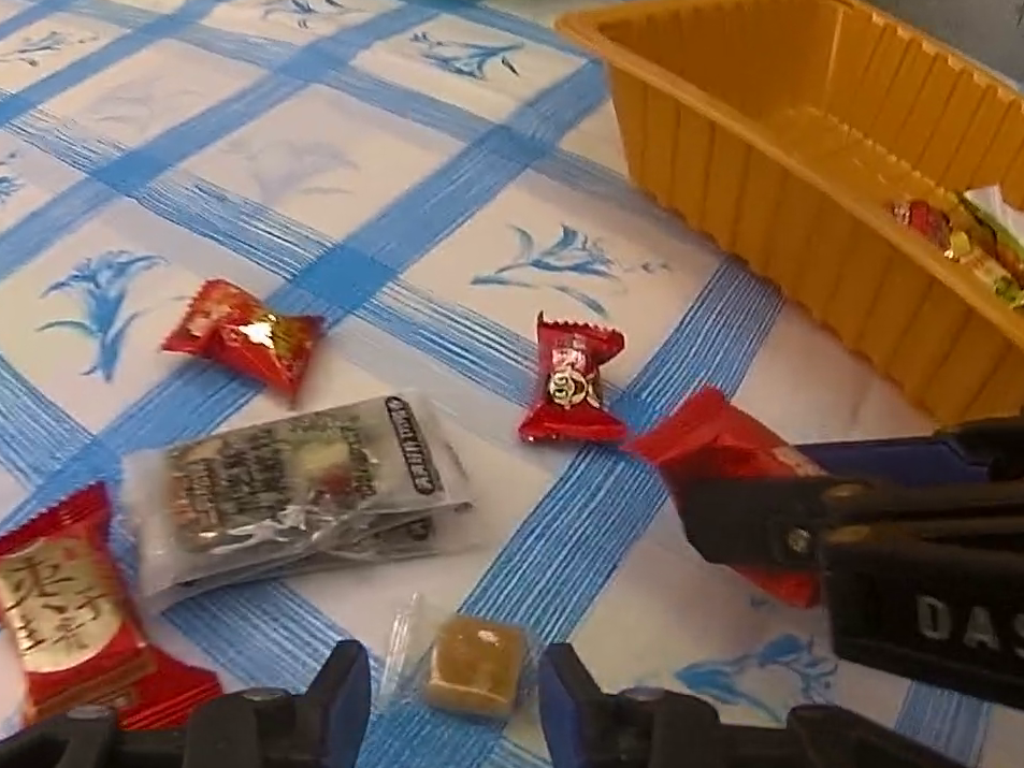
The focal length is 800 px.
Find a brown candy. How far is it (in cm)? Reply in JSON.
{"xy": [476, 666], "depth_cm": 17.8}
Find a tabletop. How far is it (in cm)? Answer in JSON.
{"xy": [288, 140], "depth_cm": 32.4}
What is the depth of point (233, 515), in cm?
18.8
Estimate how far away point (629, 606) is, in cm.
20.3
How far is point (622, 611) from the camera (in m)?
0.202
